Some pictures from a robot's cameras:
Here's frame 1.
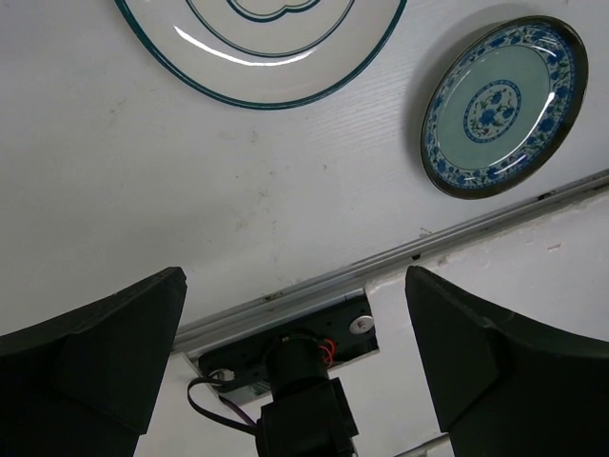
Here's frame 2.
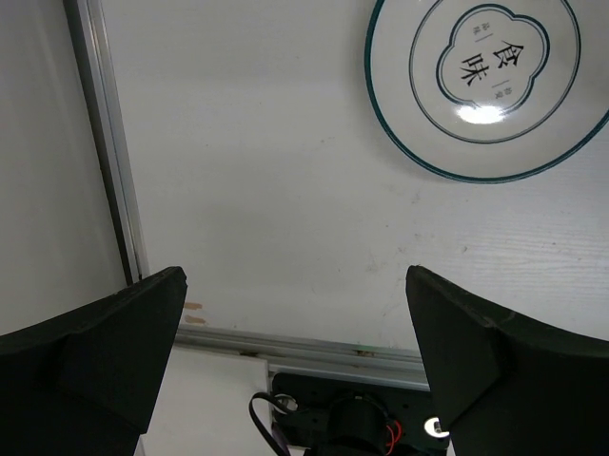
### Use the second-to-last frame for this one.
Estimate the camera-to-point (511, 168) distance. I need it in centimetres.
34.9 centimeters.

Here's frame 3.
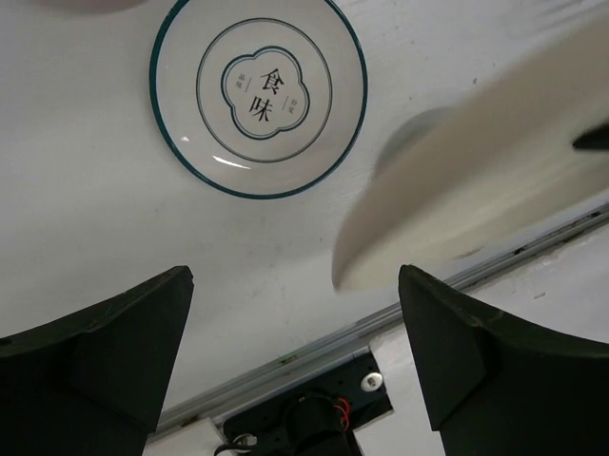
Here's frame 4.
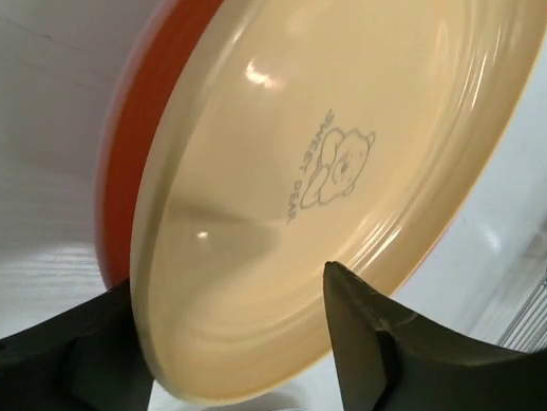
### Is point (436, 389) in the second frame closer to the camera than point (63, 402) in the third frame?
Nope.

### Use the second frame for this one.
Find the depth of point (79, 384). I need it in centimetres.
8.3 centimeters.

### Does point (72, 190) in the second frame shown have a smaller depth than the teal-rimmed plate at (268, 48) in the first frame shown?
Nope.

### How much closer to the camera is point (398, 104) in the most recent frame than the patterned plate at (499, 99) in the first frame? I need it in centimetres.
13.0 centimeters.

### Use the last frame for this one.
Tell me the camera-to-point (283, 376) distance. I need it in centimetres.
17.6 centimeters.

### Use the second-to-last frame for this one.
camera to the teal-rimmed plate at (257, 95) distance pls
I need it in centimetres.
31.7 centimeters.

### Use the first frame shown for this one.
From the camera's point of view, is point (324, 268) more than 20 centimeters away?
Yep.

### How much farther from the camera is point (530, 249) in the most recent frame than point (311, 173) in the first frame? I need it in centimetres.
11.9 centimeters.

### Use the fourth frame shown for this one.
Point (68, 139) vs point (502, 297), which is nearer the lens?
Point (68, 139).

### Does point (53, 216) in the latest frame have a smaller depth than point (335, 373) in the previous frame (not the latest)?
Yep.

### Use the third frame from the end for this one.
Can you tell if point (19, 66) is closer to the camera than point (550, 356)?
Nope.

